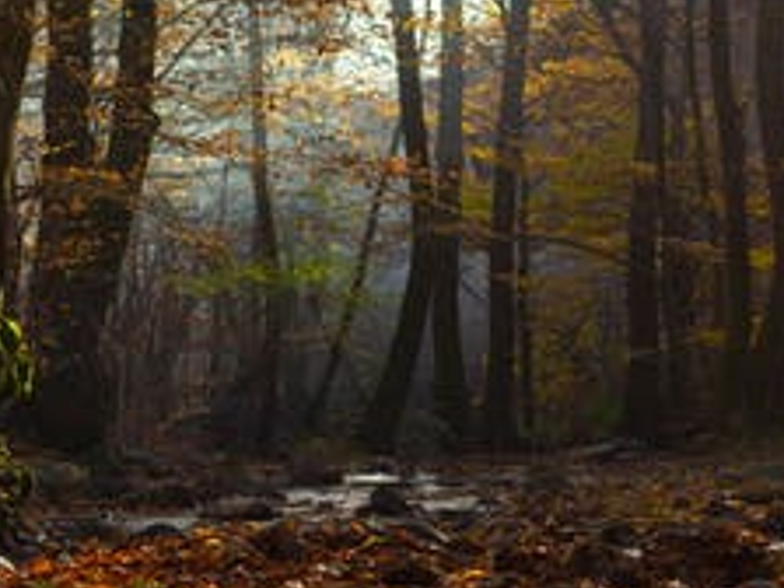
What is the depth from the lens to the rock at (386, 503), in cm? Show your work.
Edges: (362, 505), (415, 507)
Actual size across the line of sight ≈ 31.7 cm
Size in pixels = √((415 − 362)² + (507 − 505)²) = 53 px
Focal length ≈ 1850 px
Distance from the camera = focal length × actual size ÷ size in pixels = 1850 × 31.7 ÷ 53 = 1106.5 cm
